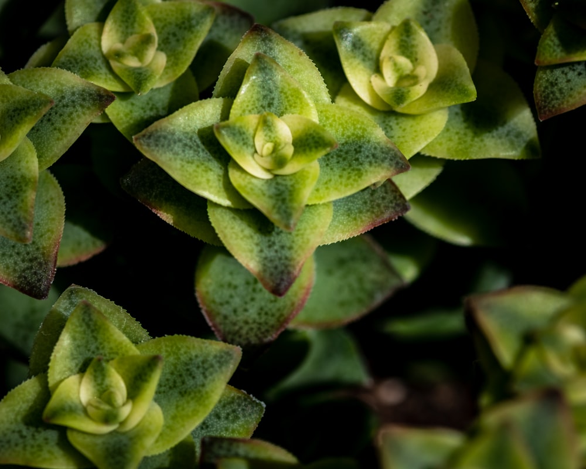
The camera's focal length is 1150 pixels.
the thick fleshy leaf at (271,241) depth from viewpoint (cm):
14
